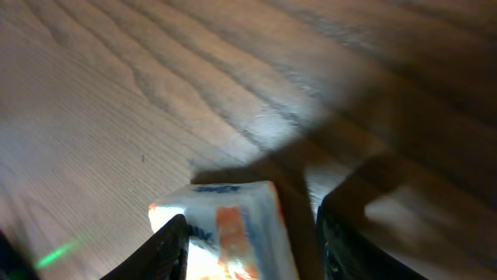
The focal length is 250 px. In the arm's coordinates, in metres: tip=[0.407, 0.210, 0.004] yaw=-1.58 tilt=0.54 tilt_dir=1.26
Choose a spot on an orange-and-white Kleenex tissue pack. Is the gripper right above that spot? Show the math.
Orange-and-white Kleenex tissue pack: pixel (238, 249)
Spot straight below the gripper: (245, 231)
Error right in the picture ~ 0.002 m
Error up in the picture ~ -0.003 m
Picture right, in the arm's axes = (cos(yaw), sin(yaw)) = (cos(-1.58), sin(-1.58)) = (-0.009, -1.000)
Picture up, in the arm's axes = (-sin(yaw), cos(yaw)) = (1.000, -0.009)
Move = error right * picture right + error up * picture up = 0.002 * (-0.009, -1.000) + (-0.003) * (1.000, -0.009) = (-0.003, -0.002) m
Target = tip + move = (0.407, 0.210) + (-0.003, -0.002) = (0.404, 0.208) m
Distance to move = sqrt((-0.003)**2 + (-0.002)**2) = 0.004 m
Lined up (within 0.02 m)? 0.004 < 0.02, so yes
